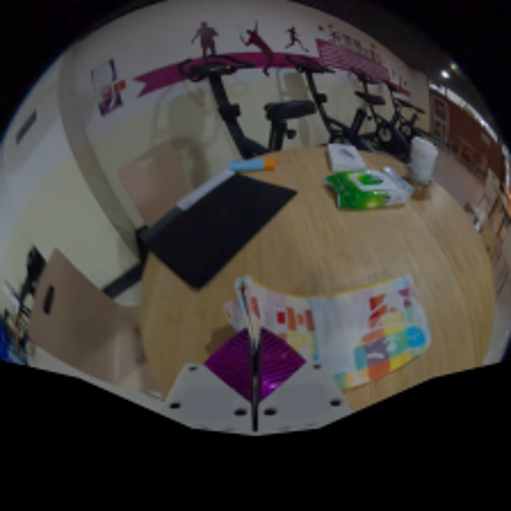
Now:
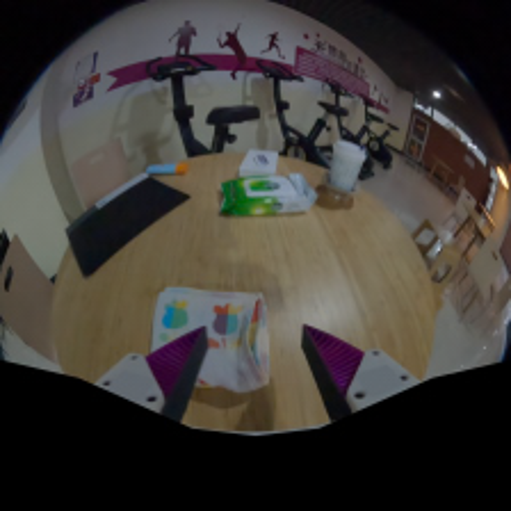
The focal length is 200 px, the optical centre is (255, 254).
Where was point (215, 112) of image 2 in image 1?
[274, 108]
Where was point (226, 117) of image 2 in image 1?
[286, 112]
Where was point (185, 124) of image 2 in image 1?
[233, 123]
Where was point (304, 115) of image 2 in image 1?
[339, 106]
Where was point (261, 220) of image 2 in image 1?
[375, 212]
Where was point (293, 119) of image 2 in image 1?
[331, 111]
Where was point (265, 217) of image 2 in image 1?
[377, 210]
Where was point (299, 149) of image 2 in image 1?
[345, 140]
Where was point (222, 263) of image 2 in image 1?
[364, 256]
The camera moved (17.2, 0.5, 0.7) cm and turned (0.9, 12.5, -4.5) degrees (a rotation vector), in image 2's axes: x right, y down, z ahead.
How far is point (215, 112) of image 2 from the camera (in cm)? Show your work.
Match in image 1: (274, 108)
Lens distortion: too large to triangulate
Estimated depth ≈ 80.0 cm
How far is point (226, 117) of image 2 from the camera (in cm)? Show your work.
Match in image 1: (286, 112)
Lens distortion: too large to triangulate
Estimated depth ≈ 80.3 cm
